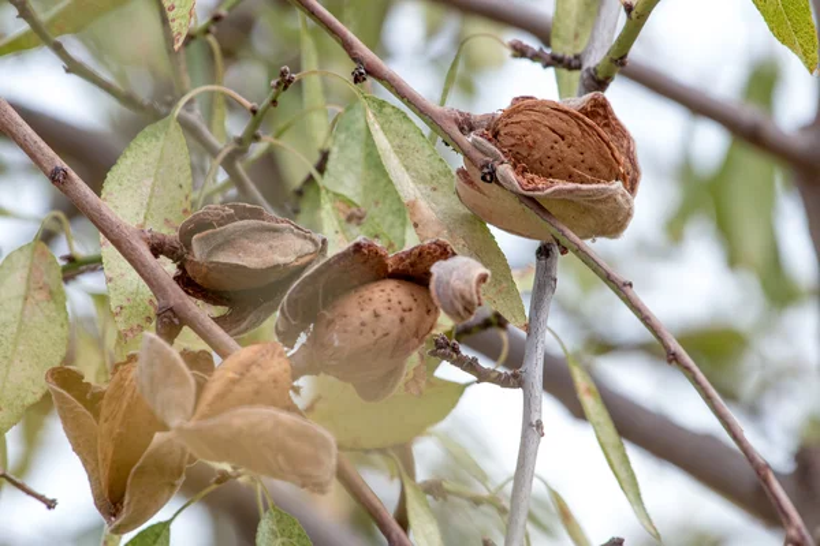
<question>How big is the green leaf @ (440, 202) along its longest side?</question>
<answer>Somewhere around 64 mm.</answer>
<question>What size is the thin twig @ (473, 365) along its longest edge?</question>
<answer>About 21 mm, I think.</answer>
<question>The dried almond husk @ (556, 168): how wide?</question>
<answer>Close to 30 mm.</answer>
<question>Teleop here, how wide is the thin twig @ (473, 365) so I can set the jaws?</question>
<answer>Close to 4 mm.</answer>
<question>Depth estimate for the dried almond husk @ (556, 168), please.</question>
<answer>The dried almond husk @ (556, 168) sits about 360 mm away.</answer>
